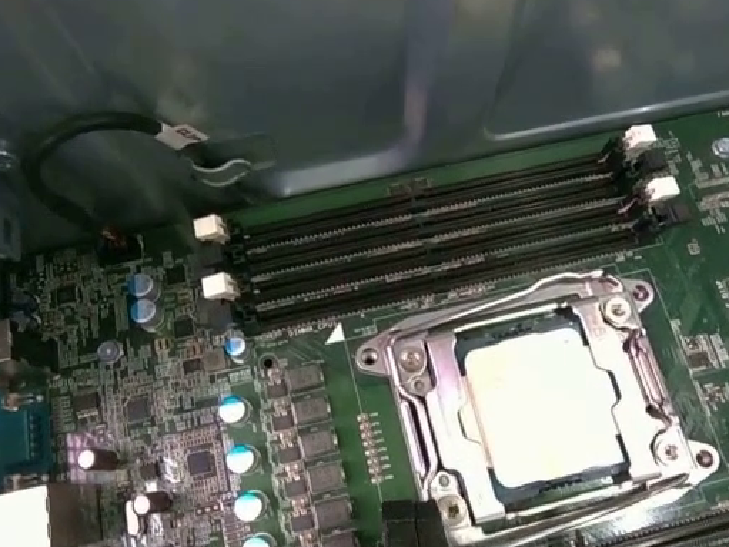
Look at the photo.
Operator: If I'm looking through this camera, how far away is the socket at (417, 403)? Give it in cm.
Robot: 17.2 cm
Operator: I'd like the distance from the camera to the cpu at (539, 395). Give it in cm.
Robot: 17.0 cm
Operator: Distance from the socket at (417, 403) to the motherboard at (283, 428)? Give it in cm.
Robot: 4.2 cm
Operator: Compare the depth of the spot at pixel (123, 267) and the spot at pixel (482, 442). Which is farther?
Robot: The spot at pixel (123, 267)
Operator: Say which is nearer to the lens: the spot at pixel (694, 147) or the motherboard at (283, 428).
Robot: The motherboard at (283, 428)
Operator: Which has the larger distance to the camera, the spot at pixel (20, 34) or the spot at pixel (184, 298)?
Robot: The spot at pixel (184, 298)
Operator: What's the z-distance of the spot at pixel (507, 428) from the camera? Give it in cm.
Robot: 16.7 cm
Operator: What's the spatial distance between the spot at pixel (123, 267) and the cpu at (539, 395)? Give it in cm.
Robot: 14.4 cm
